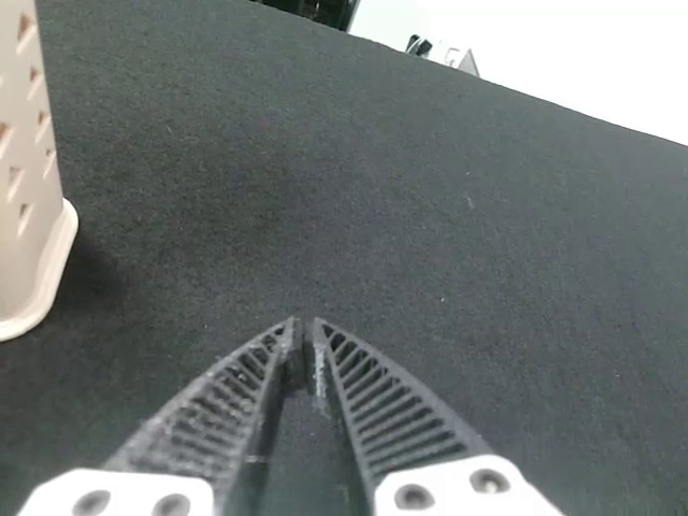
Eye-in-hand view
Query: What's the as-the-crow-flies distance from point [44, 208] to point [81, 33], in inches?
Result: 7.0 inches.
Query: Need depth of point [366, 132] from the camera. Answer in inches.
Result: 13.2 inches.
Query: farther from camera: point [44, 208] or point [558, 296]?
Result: Point [558, 296].
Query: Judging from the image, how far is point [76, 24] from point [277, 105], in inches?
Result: 5.3 inches.
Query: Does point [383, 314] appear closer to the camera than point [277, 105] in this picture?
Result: Yes.
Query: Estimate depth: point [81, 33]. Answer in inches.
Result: 11.9 inches.
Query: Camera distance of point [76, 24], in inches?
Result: 12.1 inches.
